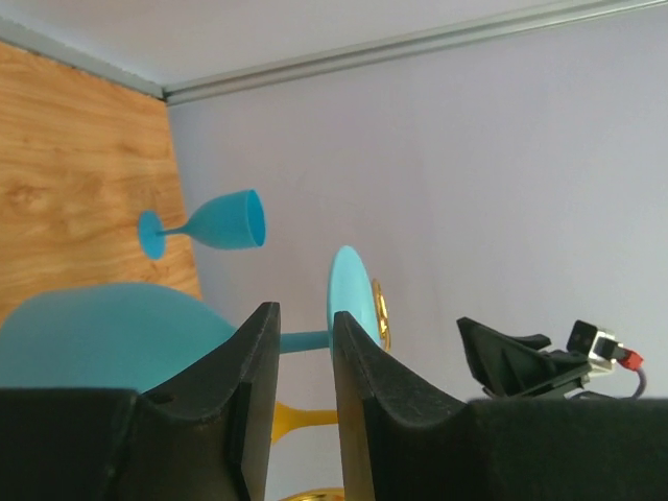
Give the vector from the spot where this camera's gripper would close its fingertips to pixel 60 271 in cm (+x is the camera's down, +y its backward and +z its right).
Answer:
(0.3, -30.8, -28.0)

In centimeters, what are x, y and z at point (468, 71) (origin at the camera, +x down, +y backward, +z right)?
(-29.5, -75.8, 21.9)

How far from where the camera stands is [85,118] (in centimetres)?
53.2

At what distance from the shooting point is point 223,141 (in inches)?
32.38

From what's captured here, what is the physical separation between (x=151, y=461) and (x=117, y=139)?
64.6 cm

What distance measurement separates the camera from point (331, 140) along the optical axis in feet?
2.63

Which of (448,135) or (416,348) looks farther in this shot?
(416,348)

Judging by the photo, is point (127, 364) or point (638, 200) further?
point (638, 200)

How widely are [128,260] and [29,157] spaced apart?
0.19 metres

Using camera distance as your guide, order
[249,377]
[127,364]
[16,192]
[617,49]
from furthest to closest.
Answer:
[617,49] > [16,192] > [127,364] > [249,377]

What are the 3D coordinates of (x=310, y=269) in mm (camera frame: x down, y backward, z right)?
(36, -840, -46)

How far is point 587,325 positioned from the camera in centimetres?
54.7

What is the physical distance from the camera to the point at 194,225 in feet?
2.04

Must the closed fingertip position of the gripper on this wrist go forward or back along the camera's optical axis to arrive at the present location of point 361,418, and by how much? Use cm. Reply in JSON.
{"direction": "back", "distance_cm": 8.3}

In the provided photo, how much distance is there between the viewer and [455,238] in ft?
2.63

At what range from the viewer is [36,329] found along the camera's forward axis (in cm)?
19.0

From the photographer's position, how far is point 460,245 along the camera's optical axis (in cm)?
80.3

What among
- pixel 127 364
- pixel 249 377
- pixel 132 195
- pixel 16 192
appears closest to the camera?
pixel 249 377

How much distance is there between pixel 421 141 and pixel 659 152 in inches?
14.62

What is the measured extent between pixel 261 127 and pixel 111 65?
0.883ft

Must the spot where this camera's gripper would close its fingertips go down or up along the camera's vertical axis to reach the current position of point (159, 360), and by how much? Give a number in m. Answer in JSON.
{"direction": "down", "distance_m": 0.024}

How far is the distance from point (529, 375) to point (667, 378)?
18.81 inches

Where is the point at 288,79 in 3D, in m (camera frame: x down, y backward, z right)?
(-0.298, -0.784, -0.081)

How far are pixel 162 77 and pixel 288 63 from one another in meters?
0.22

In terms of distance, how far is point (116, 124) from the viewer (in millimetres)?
600

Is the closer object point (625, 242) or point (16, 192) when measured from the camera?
point (16, 192)

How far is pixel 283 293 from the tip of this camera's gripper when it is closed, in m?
0.71
